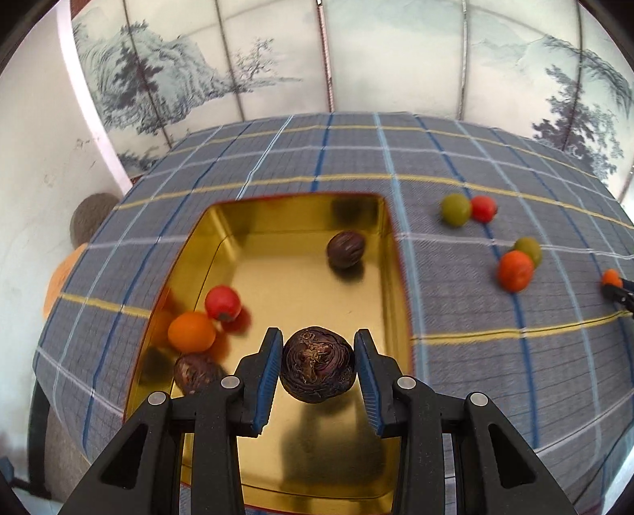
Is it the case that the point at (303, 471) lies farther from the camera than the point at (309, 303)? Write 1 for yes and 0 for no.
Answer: 0
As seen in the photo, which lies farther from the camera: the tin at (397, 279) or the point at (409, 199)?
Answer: The point at (409, 199) is the farther one.
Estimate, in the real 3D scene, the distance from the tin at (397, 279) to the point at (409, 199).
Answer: That's roughly 0.155 metres.
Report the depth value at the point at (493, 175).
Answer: The camera is 0.314 metres from the point at (493, 175).
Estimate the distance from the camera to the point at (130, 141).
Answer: The camera is 1.095 metres from the point at (130, 141).
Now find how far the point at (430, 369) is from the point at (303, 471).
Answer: Best guess: 0.115 metres.
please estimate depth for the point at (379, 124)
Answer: Around 0.463 metres.
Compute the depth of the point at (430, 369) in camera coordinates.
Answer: 0.154 metres, roughly.
